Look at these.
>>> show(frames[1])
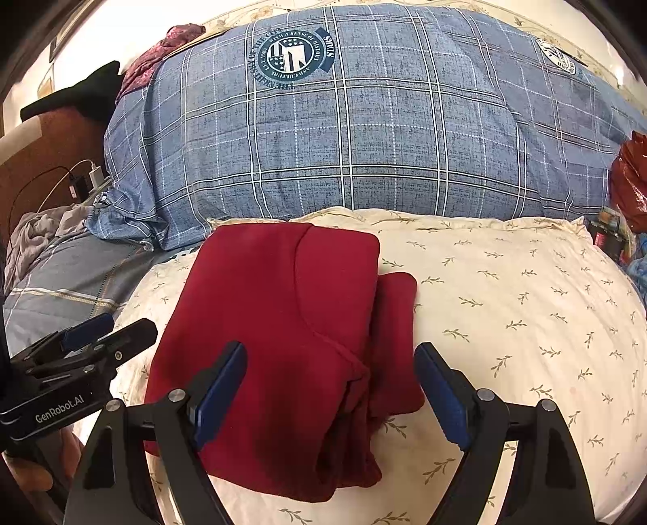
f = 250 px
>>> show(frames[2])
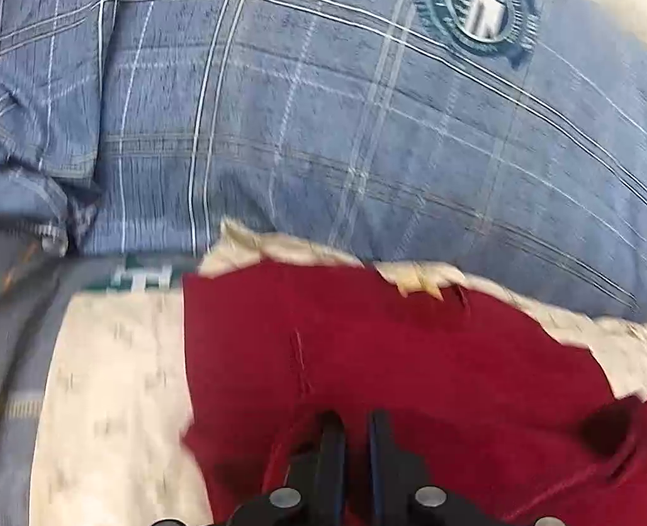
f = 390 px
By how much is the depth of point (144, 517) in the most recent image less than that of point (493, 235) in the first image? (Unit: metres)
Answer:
0.150 m
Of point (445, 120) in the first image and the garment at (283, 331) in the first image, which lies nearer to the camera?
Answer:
the garment at (283, 331) in the first image
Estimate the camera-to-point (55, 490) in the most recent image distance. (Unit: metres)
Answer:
around 0.160 m
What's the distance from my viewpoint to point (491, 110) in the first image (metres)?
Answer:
around 0.275 m
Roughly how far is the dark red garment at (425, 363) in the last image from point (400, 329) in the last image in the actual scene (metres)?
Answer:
around 0.036 m
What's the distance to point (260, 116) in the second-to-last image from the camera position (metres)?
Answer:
around 0.346 m
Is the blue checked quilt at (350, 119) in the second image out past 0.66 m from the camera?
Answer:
no
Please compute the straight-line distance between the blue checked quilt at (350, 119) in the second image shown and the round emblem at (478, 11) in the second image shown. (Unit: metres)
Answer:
around 0.190 m
